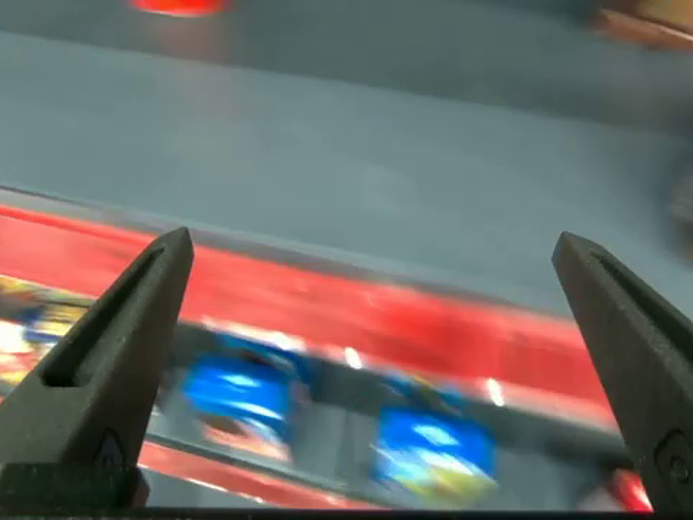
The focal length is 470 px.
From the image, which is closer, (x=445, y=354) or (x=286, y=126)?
(x=445, y=354)

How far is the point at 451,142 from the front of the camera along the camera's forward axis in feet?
0.826

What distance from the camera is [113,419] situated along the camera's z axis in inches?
3.09

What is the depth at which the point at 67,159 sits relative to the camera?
0.775 feet

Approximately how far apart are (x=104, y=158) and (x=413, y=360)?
18.4 centimetres

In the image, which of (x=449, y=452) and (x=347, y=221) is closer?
(x=347, y=221)

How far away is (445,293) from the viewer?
0.195 meters

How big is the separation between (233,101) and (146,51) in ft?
0.284

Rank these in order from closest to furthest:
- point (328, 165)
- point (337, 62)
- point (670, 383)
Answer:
point (670, 383) < point (328, 165) < point (337, 62)

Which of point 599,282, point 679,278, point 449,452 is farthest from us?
point 449,452

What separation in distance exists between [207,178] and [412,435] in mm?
319

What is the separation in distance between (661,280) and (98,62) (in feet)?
1.095

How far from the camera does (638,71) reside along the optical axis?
0.297m

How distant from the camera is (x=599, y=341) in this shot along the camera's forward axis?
0.343 ft

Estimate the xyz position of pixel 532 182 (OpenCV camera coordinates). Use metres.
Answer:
(0.091, -0.038, 0.233)

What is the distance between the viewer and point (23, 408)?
7.0 cm

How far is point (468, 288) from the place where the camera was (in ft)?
0.637

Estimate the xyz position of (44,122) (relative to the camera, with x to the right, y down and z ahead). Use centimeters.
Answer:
(-16.6, -7.6, 25.5)

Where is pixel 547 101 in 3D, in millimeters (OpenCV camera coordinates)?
(118, -93, 277)

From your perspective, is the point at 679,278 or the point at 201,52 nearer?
the point at 679,278

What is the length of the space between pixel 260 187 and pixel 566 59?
0.222 m

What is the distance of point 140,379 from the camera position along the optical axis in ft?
0.297

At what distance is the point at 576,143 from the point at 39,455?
0.875 feet
